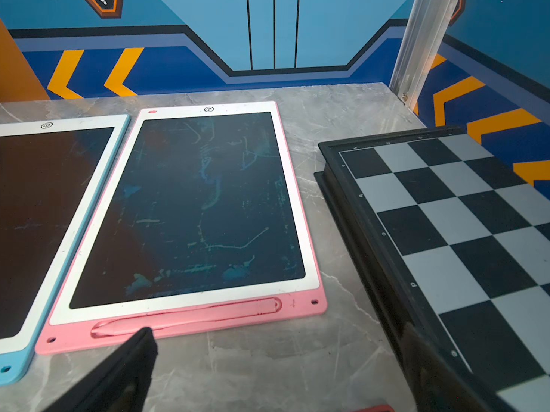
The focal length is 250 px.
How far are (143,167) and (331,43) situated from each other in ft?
1.106

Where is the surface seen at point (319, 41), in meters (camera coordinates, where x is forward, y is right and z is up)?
(0.395, 0.071, 0.248)

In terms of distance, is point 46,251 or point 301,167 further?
point 301,167

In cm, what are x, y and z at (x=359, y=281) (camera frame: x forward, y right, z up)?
(19.4, 6.5, -5.4)

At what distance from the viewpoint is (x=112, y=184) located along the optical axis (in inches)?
10.13

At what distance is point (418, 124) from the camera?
1.099 feet

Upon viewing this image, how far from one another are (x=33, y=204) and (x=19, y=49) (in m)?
0.271

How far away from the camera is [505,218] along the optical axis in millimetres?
185

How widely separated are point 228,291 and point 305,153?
0.174 m

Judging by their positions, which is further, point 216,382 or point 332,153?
point 332,153

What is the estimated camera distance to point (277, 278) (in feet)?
0.631

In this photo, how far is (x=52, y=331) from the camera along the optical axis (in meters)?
0.171

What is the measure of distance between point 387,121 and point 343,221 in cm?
19.4

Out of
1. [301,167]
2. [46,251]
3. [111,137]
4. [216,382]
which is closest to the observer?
[216,382]

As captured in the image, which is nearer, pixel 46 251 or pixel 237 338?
pixel 237 338

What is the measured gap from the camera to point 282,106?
1.214 feet

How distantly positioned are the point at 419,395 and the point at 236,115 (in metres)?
0.328

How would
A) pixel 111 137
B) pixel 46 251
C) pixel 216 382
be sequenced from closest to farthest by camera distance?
pixel 216 382, pixel 46 251, pixel 111 137

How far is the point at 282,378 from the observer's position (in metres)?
0.156

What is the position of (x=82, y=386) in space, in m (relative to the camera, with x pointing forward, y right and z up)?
(0.069, -0.051, -0.045)

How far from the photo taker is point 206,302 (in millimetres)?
182

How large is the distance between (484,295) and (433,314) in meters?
0.036

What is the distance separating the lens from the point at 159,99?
384mm
